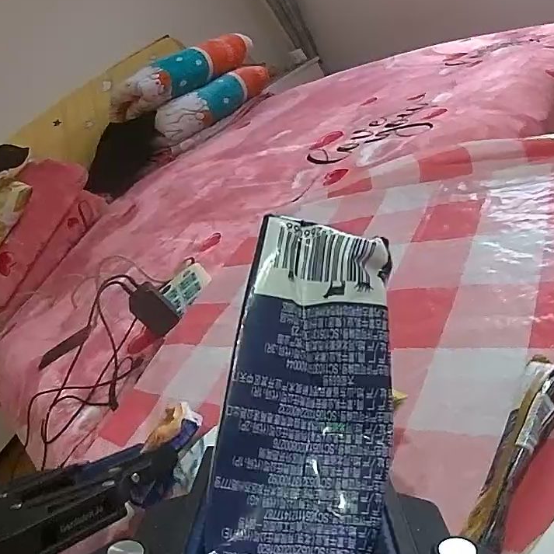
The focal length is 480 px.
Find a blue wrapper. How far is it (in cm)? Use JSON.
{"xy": [301, 459], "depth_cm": 9.6}
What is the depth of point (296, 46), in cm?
268.8
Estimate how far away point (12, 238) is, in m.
1.469
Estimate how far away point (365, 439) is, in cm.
9.8
